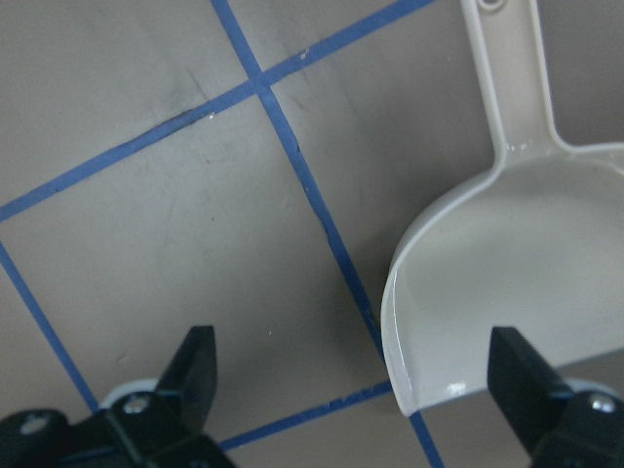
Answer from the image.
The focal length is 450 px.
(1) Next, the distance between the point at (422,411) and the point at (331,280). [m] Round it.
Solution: about 0.13 m
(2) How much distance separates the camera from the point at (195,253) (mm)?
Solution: about 335 mm
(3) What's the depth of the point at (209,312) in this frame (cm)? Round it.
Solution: about 34 cm
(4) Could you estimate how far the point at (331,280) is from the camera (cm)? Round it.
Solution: about 33 cm
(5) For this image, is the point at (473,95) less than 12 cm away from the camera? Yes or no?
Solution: no
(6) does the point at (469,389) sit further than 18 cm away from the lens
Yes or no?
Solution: yes
